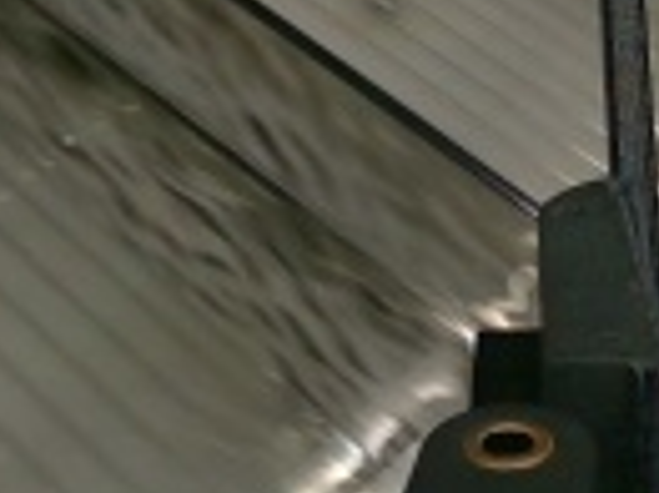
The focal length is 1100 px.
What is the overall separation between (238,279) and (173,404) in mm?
33

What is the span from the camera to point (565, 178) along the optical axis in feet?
0.953

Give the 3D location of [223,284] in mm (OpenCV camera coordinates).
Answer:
(-23, 8, 260)

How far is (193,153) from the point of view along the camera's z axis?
21.7 centimetres

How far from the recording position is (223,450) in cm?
25.2

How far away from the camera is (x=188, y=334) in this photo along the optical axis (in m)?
0.268

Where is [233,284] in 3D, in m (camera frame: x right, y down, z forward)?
(-0.020, 0.008, 0.253)

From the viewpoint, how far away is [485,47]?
1.041 ft

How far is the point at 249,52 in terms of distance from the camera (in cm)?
23.7

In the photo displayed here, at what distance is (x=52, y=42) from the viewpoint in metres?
0.237

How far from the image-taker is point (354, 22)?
32.5cm

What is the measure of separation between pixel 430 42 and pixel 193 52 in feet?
0.280

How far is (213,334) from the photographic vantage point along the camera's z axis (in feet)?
0.877

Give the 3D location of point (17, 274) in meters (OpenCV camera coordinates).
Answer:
(-0.072, 0.006, 0.281)
